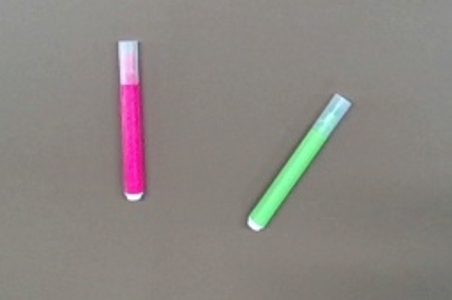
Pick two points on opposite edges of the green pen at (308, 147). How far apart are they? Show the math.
Physical size ~ 13.3 cm
Opposite edges: (251, 229), (344, 97)
Size in pixels = sqrt((344 - 251)**2 + (229 - 97)**2) = 161 px
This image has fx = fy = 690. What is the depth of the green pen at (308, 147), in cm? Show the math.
Distance from the camera = focal length * physical size / size in pixels = 690 * 13.3 / 161 = 57.0 cm
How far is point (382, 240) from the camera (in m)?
0.583
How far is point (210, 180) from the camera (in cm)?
58.0
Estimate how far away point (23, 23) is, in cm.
56.4
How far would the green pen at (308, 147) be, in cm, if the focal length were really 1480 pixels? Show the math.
Distance from the camera = focal length * physical size / size in pixels = 1480 * 13.3 / 161 = 122.3 cm
